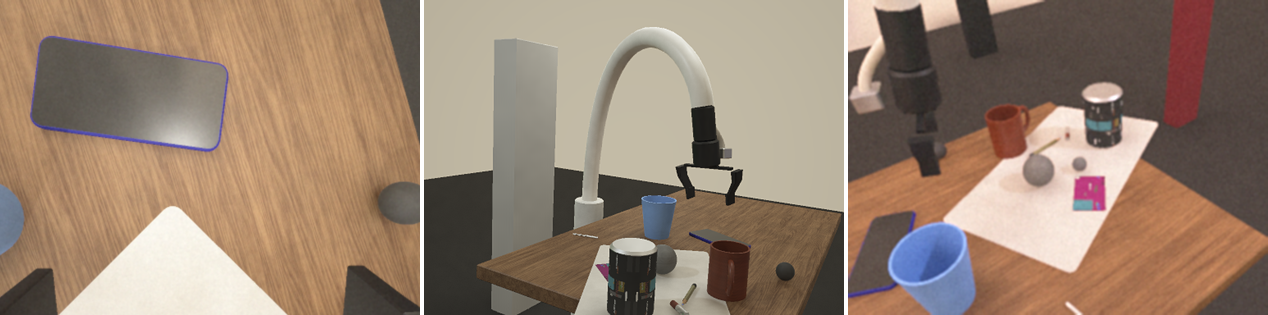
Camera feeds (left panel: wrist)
the ball near column 405, row 202 distance along gripper axis:
108 mm.
the phone near column 129, row 94 distance from viewpoint:
200 mm.
pre-approach TCP alignment for the ball near column 405, row 202:
157 mm right and 8 mm up.
